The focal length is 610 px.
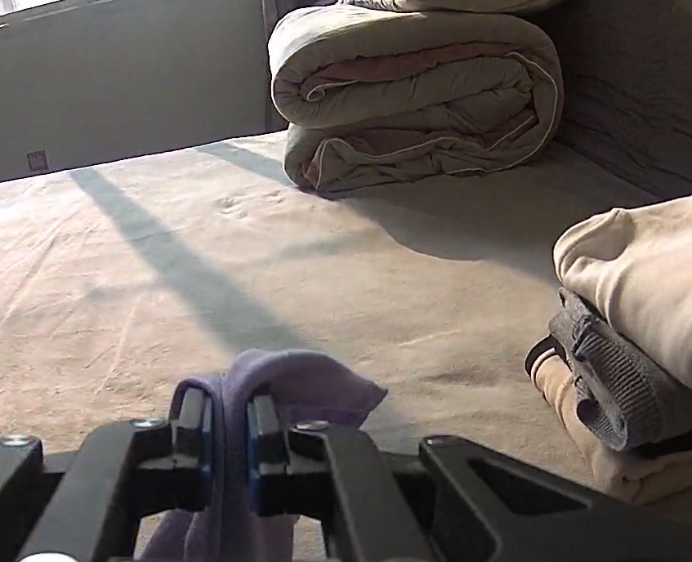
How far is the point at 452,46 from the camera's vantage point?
945mm

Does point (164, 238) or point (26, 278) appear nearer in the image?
point (26, 278)

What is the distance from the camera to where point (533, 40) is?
0.948m

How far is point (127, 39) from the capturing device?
2.229 meters

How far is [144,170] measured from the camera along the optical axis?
4.198 ft

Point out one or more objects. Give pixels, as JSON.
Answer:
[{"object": "purple garment", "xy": [289, 381]}]

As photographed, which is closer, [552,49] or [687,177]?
[687,177]

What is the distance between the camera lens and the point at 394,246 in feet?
2.518

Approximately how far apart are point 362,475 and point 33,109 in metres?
2.624

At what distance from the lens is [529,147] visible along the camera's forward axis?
97.6 centimetres

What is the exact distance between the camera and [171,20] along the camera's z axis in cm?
223.7

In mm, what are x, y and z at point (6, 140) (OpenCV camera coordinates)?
(-1426, -597, 2248)

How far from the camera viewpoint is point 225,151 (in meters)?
1.363

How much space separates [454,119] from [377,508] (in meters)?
0.989

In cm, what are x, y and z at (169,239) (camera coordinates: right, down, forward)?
(-25.8, -6.0, 86.7)

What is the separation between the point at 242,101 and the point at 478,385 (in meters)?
2.150

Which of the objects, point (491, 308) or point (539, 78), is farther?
point (539, 78)

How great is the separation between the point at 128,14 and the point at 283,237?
6.162 ft
